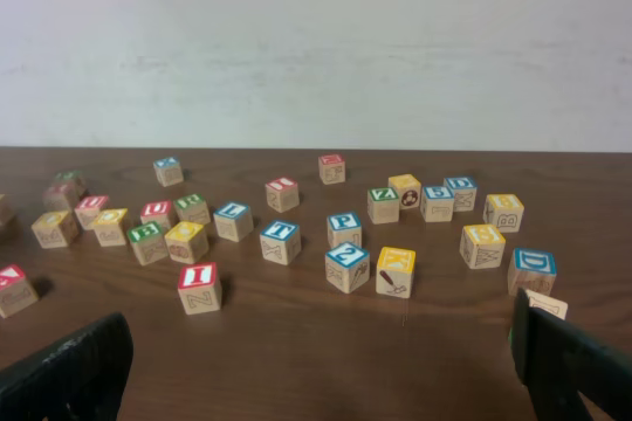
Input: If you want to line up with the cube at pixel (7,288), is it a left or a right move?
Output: left
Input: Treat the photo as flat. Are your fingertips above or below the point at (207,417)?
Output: above
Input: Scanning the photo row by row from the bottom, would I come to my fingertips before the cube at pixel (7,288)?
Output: yes
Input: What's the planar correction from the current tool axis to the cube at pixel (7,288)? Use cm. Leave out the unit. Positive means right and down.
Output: (-27.6, 13.0)
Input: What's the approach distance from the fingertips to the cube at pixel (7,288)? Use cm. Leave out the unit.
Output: 19.8
